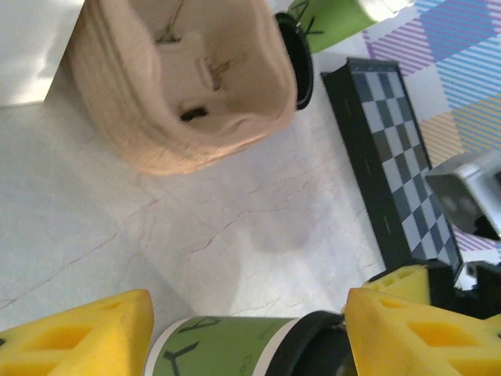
Query: How far above or below the gripper's pointing line does the lidless green cup at <329, 21> sit in the in-hand camera?
A: down 9.0 centimeters B: up 9.0 centimeters
Result: B
Query: Does the TCP fall short of the lidless green cup at <329, 21> after 10 centimeters along its heading?
A: No B: Yes
Result: B
Query: Looking at the image, is the lidless green cup at <329, 21> situated on the gripper's left or right?
A: left B: right
Result: B
